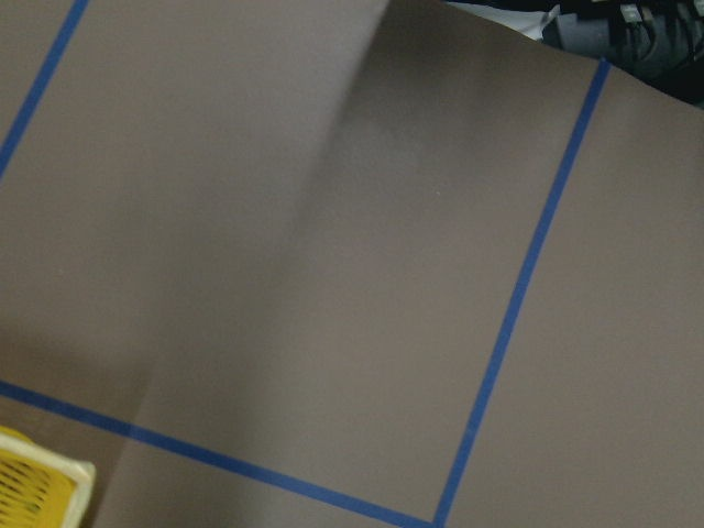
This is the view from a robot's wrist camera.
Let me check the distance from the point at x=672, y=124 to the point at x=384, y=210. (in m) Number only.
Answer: 0.251
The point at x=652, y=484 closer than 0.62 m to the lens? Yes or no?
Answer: Yes
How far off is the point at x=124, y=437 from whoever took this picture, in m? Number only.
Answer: 0.357
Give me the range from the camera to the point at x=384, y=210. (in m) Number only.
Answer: 0.387
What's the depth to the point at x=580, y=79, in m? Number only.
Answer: 0.409
